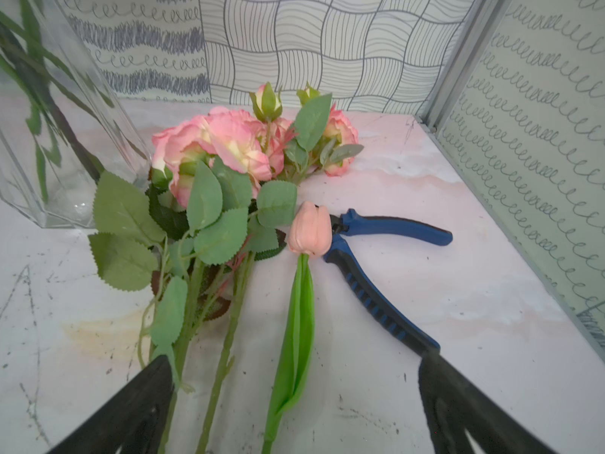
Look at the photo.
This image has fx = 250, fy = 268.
Give the lateral move that would center the gripper on the pink flowers at (214, 144).
Answer:
Left 53 millimeters.
Along the gripper's pointing direction, would the pink flowers at (214, 144) lie beyond a 200 millimeters advance? True or false?
Answer:
False.
On the wrist camera, does the arm need to shift up or down to be pointed dead at the pink flowers at (214, 144)?
Answer:
Up.
